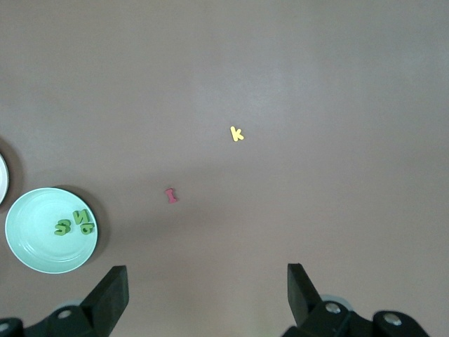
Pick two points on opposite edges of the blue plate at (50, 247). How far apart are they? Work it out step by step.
Real size ≈ 19.8 cm
Edges: (51, 187), (51, 273)
Size in pixels = 273 - 187 = 86 px
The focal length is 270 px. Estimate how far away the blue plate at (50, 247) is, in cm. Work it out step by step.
Depth = focal length · real size / size in pixels = 270 · 19.8 / 86 = 62.2 cm
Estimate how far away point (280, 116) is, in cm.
60.4
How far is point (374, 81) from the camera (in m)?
0.600
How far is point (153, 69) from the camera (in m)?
0.580
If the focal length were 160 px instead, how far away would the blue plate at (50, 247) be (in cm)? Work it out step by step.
Depth = focal length · real size / size in pixels = 160 · 19.8 / 86 = 36.8 cm
